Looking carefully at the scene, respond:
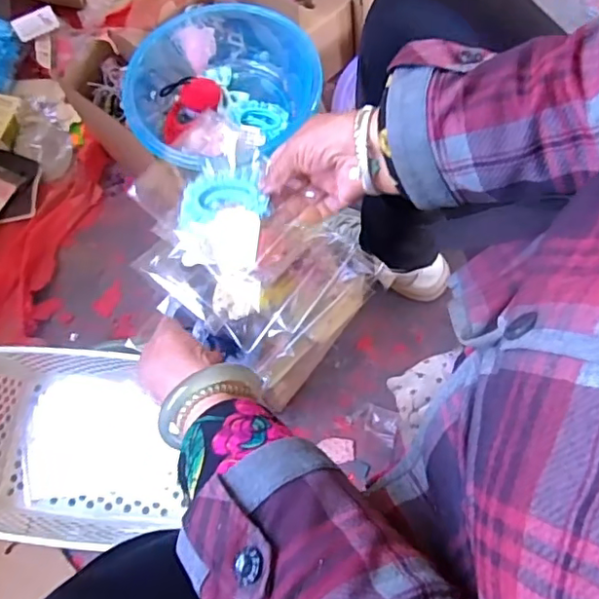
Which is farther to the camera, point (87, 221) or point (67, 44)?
point (67, 44)

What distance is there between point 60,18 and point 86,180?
366 mm

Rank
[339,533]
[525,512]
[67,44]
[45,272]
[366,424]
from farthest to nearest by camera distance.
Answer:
[67,44]
[45,272]
[366,424]
[339,533]
[525,512]

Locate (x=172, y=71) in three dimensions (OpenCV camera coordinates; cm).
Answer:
(-17.0, -31.2, 77.7)

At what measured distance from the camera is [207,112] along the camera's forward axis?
27.72 inches

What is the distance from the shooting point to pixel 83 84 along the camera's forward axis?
809 millimetres

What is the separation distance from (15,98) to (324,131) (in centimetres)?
73.9

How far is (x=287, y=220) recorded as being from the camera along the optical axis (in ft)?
1.68

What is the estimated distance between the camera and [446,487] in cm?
35.3

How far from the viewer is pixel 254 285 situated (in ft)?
1.80

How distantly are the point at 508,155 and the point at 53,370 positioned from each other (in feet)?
2.02

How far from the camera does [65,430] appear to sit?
0.73 m

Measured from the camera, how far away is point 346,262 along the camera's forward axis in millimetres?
604

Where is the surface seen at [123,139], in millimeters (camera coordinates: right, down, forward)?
(-240, -223, 795)

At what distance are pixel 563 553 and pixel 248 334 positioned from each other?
1.366 feet

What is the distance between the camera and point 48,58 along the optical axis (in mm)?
1012

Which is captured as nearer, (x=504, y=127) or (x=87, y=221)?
(x=504, y=127)

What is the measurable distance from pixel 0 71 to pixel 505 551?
107.5cm

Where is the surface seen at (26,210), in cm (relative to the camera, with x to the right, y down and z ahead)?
(-43.3, -14.6, 94.1)

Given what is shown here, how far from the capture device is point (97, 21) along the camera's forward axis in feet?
3.31

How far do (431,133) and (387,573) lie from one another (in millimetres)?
263

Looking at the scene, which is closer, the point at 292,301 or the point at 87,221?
the point at 292,301

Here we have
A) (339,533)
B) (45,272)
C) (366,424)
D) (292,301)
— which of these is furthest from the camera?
(45,272)
